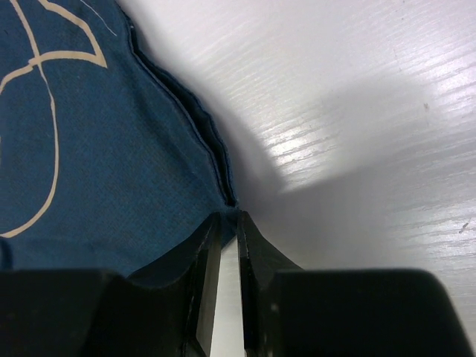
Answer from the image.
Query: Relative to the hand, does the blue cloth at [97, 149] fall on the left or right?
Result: Left
